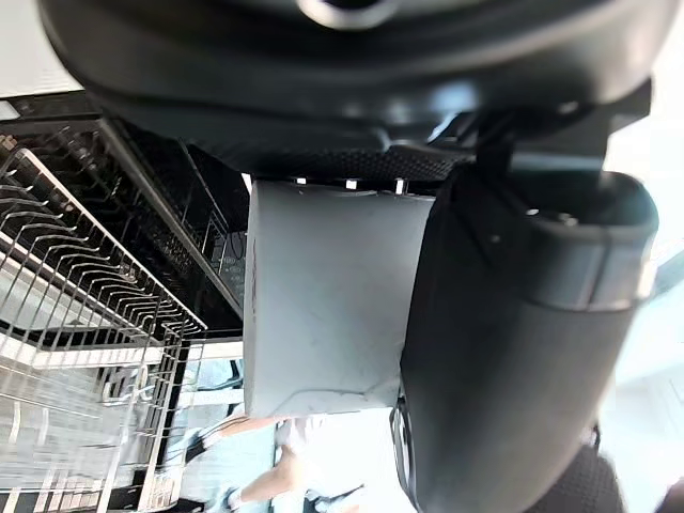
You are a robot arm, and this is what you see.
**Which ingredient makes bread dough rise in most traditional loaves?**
Yeast

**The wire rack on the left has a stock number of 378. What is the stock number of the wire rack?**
The wire rack's stock number is 378.

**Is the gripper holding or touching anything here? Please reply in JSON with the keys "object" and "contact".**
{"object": "plain grey, roughly rectangular object", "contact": "appears to be touching the gripper"}

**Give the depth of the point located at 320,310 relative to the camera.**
8.2 cm

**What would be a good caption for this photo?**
A black robotic gripper and a plain grey rectangular object next to metal wire racks.

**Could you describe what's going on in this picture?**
Black gripper hardware fills the top and right of the view, with a plain grey, roughly rectangular object beside it. Metal wire racks and a dark frame stand on the left. The background is very bright and blurry, with light blue patches near the bottom.

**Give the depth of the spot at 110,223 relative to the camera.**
38.5 cm

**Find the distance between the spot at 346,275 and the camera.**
8.3 cm

